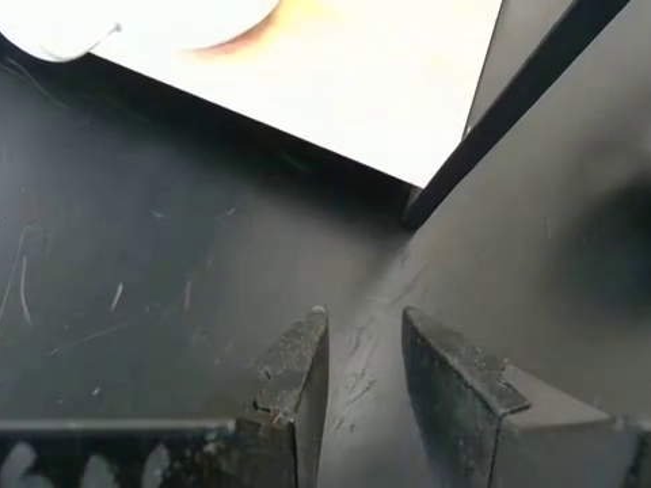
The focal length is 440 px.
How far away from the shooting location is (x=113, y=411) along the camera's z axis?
0.578 ft

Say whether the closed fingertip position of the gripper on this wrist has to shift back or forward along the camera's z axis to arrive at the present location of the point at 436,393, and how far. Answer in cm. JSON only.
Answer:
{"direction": "back", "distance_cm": 2.8}

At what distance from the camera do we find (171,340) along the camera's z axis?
0.623ft

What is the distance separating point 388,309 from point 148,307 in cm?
11.0

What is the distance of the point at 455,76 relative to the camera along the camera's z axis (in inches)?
8.52

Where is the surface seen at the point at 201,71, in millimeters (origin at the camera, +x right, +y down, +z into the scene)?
(-54, -75, 191)

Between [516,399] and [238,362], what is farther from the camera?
[238,362]

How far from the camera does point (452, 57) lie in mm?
221

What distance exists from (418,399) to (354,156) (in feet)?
0.394

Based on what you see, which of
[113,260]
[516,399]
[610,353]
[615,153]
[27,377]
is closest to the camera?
[516,399]

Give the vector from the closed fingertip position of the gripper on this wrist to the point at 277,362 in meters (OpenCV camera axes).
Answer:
(-0.019, 0.000, -0.034)

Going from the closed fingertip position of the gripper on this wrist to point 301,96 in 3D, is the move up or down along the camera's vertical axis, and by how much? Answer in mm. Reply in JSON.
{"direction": "up", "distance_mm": 85}

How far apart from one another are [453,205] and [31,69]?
235 millimetres

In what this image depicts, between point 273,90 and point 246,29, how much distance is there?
0.032 metres

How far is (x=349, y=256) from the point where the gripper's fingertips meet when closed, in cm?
11.0

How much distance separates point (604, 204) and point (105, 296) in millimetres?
275

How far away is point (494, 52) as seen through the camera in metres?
0.294

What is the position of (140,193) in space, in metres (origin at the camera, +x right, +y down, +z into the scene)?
(-0.090, -0.025, 0.213)

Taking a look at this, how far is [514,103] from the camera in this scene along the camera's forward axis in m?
0.131

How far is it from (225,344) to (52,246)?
91mm

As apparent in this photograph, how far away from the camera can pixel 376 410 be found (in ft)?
0.634

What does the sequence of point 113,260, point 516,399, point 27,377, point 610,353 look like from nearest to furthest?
point 516,399
point 27,377
point 113,260
point 610,353

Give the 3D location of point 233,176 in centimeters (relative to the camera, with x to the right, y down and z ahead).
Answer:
(-4.7, -3.4, 22.5)

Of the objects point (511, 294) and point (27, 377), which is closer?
point (27, 377)

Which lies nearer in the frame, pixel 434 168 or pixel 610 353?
pixel 434 168

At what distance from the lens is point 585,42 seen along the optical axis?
0.111 m

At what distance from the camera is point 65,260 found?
0.195 metres
